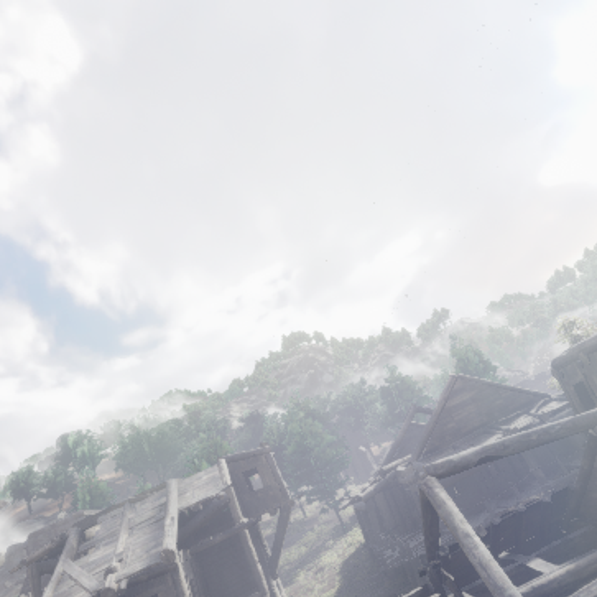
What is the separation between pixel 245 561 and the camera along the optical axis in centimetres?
2570

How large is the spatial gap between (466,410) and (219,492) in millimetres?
13116

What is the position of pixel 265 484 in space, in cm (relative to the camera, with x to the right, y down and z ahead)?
(-148, 891, 2691)

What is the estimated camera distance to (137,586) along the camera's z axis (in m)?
21.3

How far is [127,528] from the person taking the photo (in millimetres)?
24232

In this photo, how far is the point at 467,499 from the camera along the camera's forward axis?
26.1 meters

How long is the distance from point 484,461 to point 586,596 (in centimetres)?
367

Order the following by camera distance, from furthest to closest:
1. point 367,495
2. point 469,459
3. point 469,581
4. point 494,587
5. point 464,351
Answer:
point 464,351
point 367,495
point 469,581
point 469,459
point 494,587

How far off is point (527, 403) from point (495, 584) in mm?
19930

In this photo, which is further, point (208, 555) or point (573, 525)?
point (208, 555)

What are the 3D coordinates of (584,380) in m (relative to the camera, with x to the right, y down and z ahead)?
(9.80, 2.75, 17.69)

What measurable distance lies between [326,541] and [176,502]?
21807 mm

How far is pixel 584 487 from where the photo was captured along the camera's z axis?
49.8 feet

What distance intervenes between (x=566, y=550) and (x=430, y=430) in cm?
1293

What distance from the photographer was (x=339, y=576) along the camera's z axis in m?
33.4

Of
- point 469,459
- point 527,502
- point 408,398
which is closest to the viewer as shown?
point 469,459

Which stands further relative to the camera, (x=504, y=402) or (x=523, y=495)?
(x=504, y=402)

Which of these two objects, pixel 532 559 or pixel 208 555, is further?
pixel 208 555

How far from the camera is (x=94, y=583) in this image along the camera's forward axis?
21.1 meters

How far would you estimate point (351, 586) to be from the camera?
31.2 meters

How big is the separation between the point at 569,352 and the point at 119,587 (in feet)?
58.8

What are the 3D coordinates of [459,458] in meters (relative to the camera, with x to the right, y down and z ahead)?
(4.20, 4.05, 13.79)

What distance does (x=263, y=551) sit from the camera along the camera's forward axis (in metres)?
28.2
